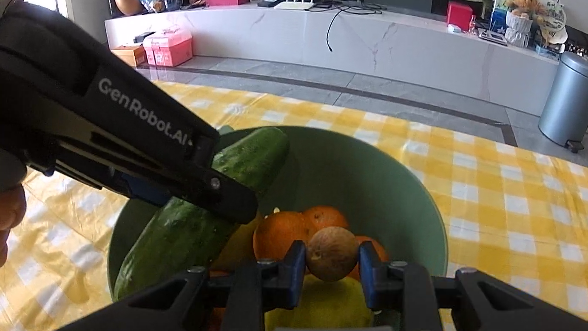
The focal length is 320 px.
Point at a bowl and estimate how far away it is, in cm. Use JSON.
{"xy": [329, 167], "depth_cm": 25.1}
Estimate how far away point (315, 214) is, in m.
0.235
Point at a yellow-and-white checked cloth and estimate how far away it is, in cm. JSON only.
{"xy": [577, 236], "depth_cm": 26.8}
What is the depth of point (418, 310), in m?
0.069
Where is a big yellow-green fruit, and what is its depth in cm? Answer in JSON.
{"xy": [327, 303], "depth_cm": 15.8}
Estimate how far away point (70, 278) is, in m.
0.201
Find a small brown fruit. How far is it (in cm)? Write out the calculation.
Pixel: (333, 246)
Endpoints: (331, 281), (333, 226)
Size in pixels = √((333 - 331)² + (281 - 226)²) = 55 px
Real size ≈ 2.5 cm
Depth = focal length · real size / size in pixels = 320 · 2.5 / 55 = 14.5 cm
